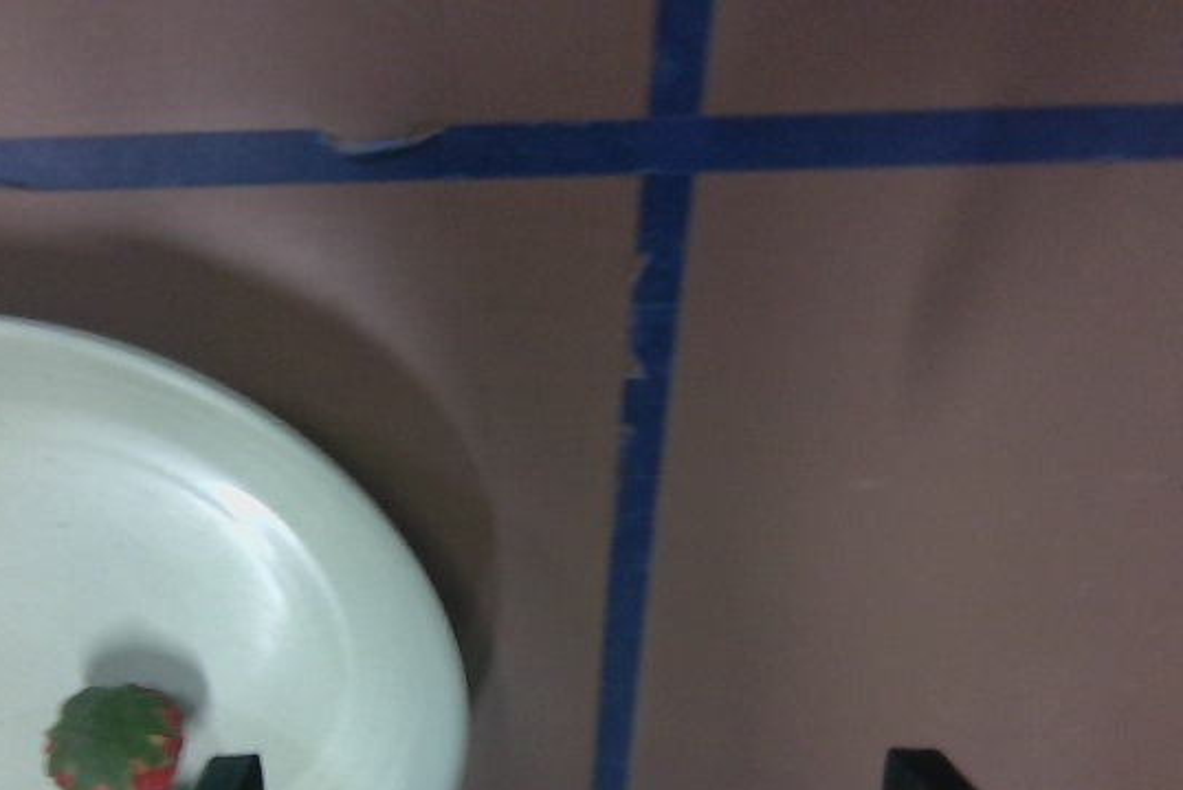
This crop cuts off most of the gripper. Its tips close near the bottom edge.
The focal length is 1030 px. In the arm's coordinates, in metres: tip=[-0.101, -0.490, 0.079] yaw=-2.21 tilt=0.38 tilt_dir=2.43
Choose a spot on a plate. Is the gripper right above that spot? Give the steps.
Plate: pixel (27, 511)
Where the gripper would land: (562, 491)
Gap right in the image ≈ -0.119 m
Gap up in the image ≈ 0.000 m
Image right, in the arm's axes = (cos(yaw), sin(yaw)) = (cos(-2.21), sin(-2.21)) = (-0.597, -0.803)
Image up, in the arm's axes = (-sin(yaw), cos(yaw)) = (0.803, -0.597)
Move = gap right · image right + gap up · image up = -0.119 · (-0.597, -0.803) + 0.000 · (0.803, -0.597) = (0.071, 0.096) m
New position = tip + move = (-0.101, -0.490) + (0.071, 0.096) = (-0.030, -0.394) m
Length of the move = √(0.071² + 0.096²) = 0.119 m
Lined up (within 0.02 m)? 0.119 ≥ 0.02, so no
